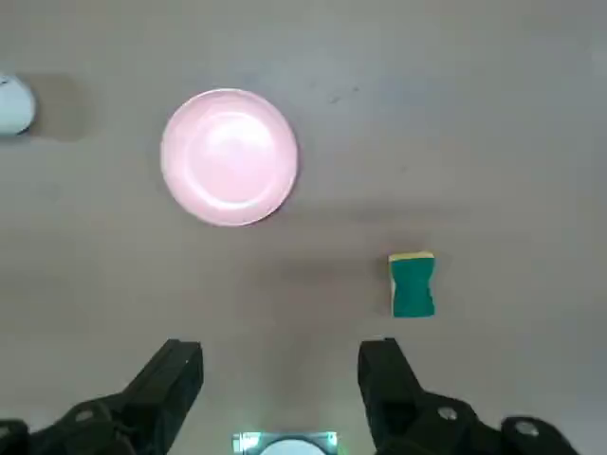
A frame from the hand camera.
Are the camera and the spot at pixel <4, 150> separated by more than 100 cm? Yes or no?
no
Are the camera and the pink plate at <229, 156> separated by more than 20 cm? Yes or no?
yes
Are the camera and the spot at pixel <229, 218> separated by more than 100 cm? Yes or no?
no
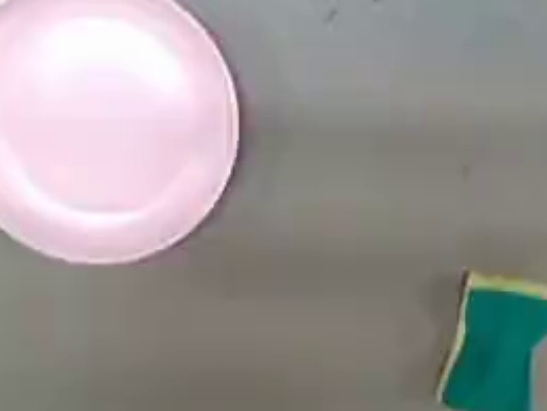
Are the camera and the spot at pixel <214, 7> separated by more than 30 cm? Yes or no?
yes
Are the camera and the pink plate at <93, 116> separated by more than 100 cm? Yes or no?
no
Are the camera and the sponge at <499, 351> separated by more than 40 cm? Yes or no?
yes
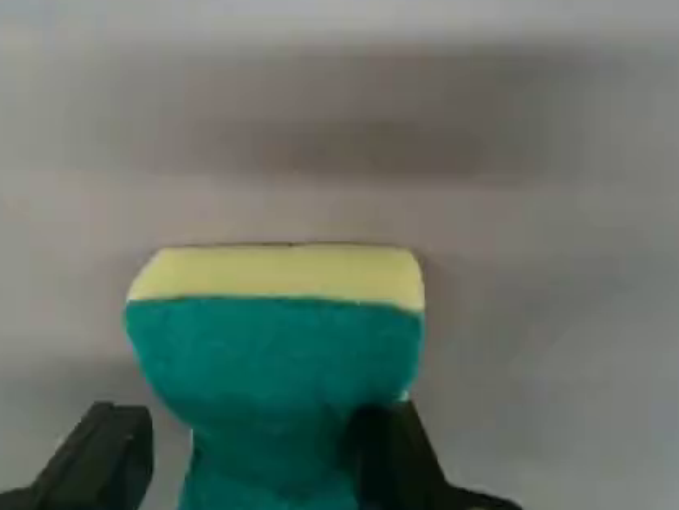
Are the camera and the sponge at <276, 368> separated by more than 6 cm? Yes or no?
yes
Are the camera and the spot at pixel <383, 54> separated by more than 6 cm? Yes or no?
yes
Are the camera and the spot at pixel <305, 172> separated by more than 10 cm? Yes or no?
yes
